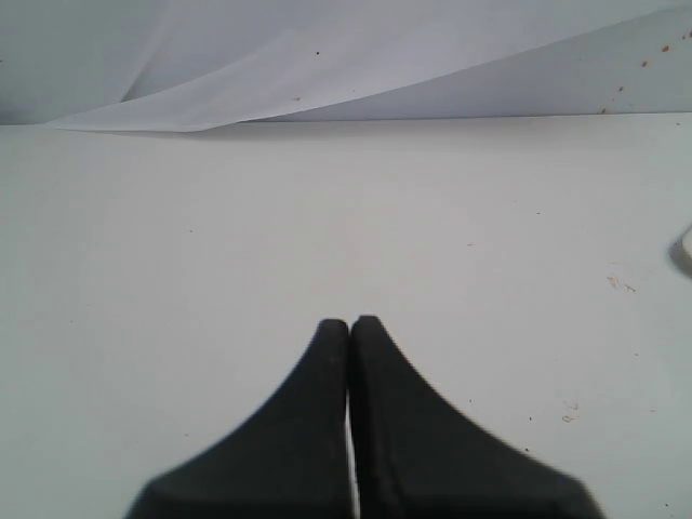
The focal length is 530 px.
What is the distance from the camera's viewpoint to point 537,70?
61.5 cm

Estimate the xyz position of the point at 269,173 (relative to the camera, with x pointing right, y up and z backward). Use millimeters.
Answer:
(-80, 67, -574)

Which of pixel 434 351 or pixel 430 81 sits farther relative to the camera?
pixel 430 81

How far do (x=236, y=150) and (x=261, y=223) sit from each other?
0.167m

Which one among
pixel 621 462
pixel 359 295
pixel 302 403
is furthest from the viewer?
pixel 359 295

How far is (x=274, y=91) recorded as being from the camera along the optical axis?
624 mm

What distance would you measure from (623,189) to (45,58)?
0.630m

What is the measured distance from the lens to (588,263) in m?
0.420

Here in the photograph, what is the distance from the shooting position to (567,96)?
642 millimetres

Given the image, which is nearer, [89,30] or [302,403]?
[302,403]

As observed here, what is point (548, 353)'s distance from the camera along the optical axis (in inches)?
13.62

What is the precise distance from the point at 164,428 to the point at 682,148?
563 mm

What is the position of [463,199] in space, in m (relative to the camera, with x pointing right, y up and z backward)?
(0.114, 0.034, -0.508)

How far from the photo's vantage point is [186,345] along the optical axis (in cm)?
36.8

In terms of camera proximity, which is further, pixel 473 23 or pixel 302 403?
pixel 473 23

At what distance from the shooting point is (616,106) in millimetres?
650

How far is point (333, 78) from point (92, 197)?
0.290 m

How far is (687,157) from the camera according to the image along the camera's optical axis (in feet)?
1.802

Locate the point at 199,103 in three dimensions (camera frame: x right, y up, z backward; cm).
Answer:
(-17.3, 15.8, -63.7)

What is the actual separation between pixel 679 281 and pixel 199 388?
34.7cm

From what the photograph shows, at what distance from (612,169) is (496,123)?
15.4cm

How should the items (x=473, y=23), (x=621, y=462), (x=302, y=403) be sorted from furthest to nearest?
1. (x=473, y=23)
2. (x=621, y=462)
3. (x=302, y=403)

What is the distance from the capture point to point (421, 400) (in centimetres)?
8.3
